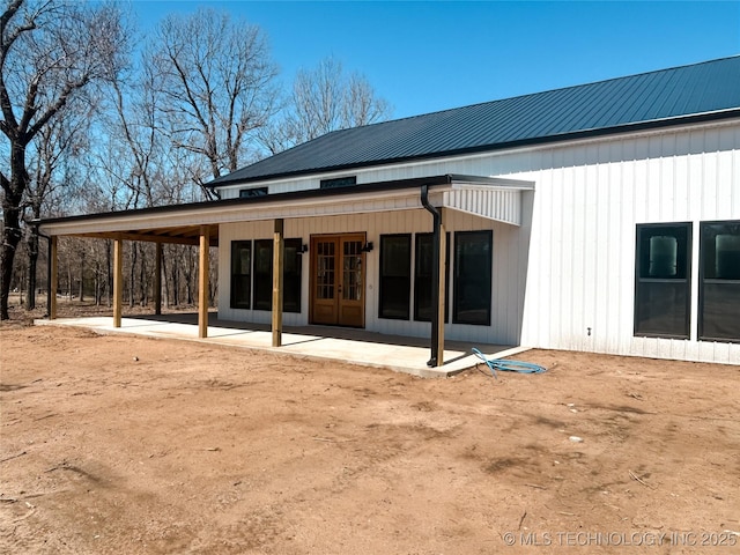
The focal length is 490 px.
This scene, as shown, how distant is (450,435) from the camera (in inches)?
177

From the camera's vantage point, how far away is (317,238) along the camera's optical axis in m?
12.1

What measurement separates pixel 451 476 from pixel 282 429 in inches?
69.0

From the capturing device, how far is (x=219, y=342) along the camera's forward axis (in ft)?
31.1

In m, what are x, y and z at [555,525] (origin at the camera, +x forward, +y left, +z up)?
(2.81, -1.06, -1.41)

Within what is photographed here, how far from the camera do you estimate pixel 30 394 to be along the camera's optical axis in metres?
5.82

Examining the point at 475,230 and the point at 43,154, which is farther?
the point at 43,154

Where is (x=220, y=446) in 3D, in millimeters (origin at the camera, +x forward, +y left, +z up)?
(4109, 1250, -1414)

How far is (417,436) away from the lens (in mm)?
4465

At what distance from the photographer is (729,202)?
7379mm

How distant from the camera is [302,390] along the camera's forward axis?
6.14m

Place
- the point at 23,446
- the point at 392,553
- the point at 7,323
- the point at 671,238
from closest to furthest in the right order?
the point at 392,553 < the point at 23,446 < the point at 671,238 < the point at 7,323

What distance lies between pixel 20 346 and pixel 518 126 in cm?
1105

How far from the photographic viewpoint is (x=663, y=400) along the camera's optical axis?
5.63 meters

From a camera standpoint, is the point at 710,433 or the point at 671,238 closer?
the point at 710,433

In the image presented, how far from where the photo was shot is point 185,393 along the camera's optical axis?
5.93m

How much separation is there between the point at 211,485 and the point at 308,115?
90.5ft

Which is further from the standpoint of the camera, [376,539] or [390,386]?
[390,386]

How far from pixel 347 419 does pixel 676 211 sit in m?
6.29

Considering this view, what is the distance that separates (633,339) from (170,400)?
7120mm

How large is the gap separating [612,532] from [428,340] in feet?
23.4

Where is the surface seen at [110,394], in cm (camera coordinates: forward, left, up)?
(585, 308, -139)

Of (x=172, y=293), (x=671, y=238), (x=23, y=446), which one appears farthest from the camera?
(x=172, y=293)
